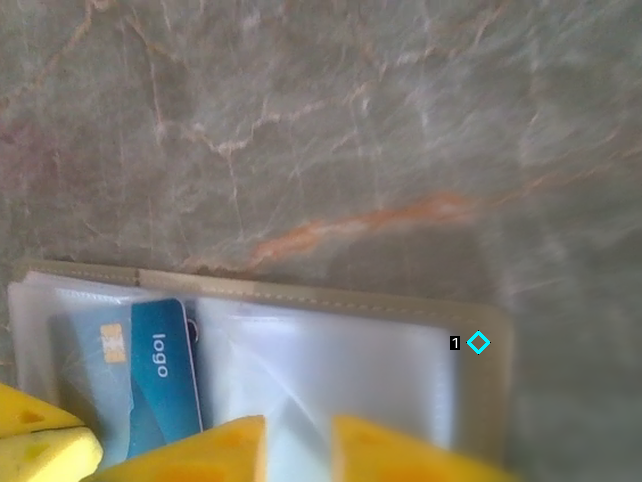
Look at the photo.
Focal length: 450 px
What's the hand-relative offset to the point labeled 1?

Right 0.035 m, up 0.021 m and forward 0.004 m.

